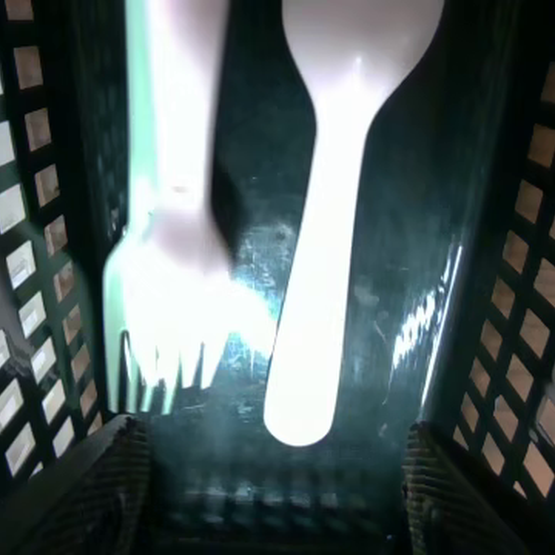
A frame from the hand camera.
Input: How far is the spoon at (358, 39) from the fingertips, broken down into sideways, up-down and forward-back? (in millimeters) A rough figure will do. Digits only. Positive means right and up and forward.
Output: [18, 73, 46]
